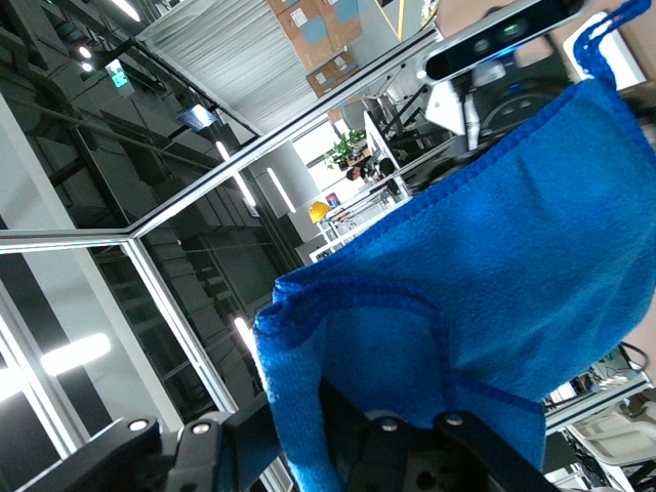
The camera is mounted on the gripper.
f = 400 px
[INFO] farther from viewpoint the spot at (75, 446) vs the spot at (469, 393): The spot at (75, 446)
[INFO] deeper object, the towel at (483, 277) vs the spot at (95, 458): The towel at (483, 277)
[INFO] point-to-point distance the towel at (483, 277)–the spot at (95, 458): 13.0 centimetres
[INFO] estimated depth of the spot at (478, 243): 14.6 centimetres
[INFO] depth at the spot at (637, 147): 14.4 centimetres
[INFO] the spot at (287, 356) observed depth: 11.2 centimetres
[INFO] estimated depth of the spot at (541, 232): 14.8 centimetres
